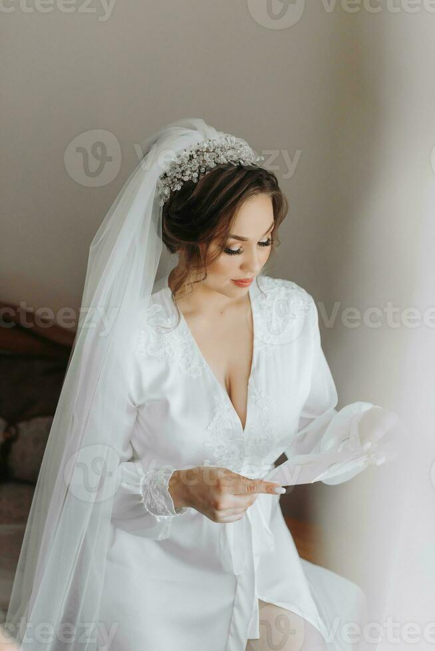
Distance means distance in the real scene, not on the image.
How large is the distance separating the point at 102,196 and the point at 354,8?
0.89 m

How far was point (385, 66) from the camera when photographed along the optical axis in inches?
46.3

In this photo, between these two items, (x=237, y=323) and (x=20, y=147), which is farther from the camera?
(x=20, y=147)

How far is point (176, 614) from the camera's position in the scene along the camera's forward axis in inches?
45.7

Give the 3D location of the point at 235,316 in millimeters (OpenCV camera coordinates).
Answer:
(40, -20, 1315)

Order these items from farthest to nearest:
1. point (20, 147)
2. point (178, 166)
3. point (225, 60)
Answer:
point (20, 147) > point (225, 60) > point (178, 166)

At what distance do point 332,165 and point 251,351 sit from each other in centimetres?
50

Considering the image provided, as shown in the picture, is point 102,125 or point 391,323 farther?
point 102,125

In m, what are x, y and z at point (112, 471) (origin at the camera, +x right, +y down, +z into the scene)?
(-0.20, 0.28, 1.14)

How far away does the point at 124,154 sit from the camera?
173 centimetres

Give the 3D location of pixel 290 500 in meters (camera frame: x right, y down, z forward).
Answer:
(0.22, 0.54, 1.84)

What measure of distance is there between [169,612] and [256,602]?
171 millimetres

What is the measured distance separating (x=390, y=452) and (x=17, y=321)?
1.26 meters

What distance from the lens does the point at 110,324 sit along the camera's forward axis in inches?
44.6

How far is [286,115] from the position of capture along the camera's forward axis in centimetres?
148

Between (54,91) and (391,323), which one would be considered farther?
(54,91)

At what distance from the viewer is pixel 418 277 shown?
1076 mm

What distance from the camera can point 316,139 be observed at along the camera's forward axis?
4.69 feet

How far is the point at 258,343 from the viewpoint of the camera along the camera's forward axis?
1.28 meters

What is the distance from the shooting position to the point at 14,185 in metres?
1.91

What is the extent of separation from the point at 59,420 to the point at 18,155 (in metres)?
1.07

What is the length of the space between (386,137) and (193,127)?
39 centimetres

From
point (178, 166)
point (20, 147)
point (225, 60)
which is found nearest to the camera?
point (178, 166)
